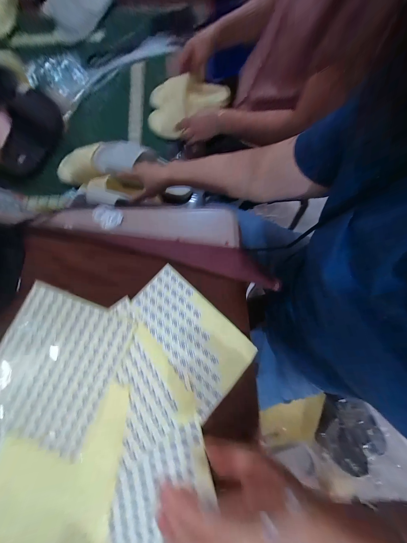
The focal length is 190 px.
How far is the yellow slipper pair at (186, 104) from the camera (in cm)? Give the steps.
Edges: (155, 134), (226, 85)
Physical span ≈ 30.5 cm
Span in the image = √((226 − 155)² + (134 − 85)²) = 86 px
Distance = focal length × physical span / span in the image = 190 × 30.5 / 86 = 67.4 cm
